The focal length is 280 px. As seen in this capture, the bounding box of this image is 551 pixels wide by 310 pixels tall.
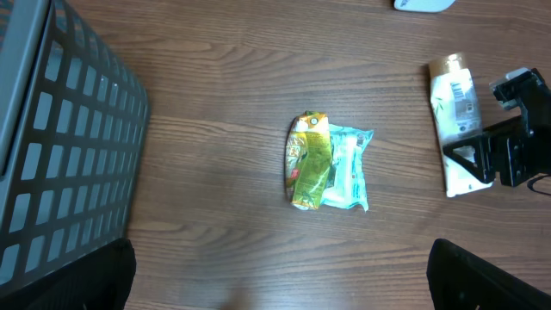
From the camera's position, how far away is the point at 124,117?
13.02 inches

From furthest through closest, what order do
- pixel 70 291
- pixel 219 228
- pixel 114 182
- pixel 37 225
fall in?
pixel 219 228
pixel 114 182
pixel 37 225
pixel 70 291

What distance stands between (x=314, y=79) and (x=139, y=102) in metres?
0.258

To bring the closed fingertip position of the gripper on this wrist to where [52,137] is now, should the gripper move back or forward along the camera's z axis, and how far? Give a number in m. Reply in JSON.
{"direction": "forward", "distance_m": 0.113}

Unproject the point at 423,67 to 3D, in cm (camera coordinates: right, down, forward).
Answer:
(23.6, -14.2, 44.8)

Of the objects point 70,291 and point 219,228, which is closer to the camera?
point 70,291

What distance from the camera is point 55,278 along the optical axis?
0.065 meters

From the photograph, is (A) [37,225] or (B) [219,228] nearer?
(A) [37,225]

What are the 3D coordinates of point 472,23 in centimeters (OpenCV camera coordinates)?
(32.1, -21.7, 45.3)

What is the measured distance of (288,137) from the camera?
1.364 ft

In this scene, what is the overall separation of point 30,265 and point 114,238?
0.168 m

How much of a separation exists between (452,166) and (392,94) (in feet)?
0.469

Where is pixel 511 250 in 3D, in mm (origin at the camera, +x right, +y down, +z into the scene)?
(372, 149, 437)

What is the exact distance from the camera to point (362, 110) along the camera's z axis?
442mm

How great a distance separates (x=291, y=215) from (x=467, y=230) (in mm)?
281

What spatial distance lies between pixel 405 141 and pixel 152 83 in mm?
408

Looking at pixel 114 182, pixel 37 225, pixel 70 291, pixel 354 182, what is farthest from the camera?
pixel 354 182

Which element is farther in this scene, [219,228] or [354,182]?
[219,228]

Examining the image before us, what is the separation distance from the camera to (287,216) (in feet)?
1.416

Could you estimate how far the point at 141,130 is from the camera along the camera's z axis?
0.401 metres

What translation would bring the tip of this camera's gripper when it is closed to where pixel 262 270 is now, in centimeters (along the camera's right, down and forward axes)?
(-2.1, 14.2, 33.2)

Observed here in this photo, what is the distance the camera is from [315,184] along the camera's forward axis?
1.236 feet

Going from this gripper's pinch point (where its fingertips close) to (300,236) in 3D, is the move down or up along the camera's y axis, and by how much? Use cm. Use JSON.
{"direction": "down", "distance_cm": 9.0}

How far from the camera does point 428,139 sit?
17.41 inches

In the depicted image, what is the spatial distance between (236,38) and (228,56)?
0.104 ft

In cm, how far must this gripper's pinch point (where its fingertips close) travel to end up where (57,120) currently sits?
21.1

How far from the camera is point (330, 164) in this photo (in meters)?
0.380
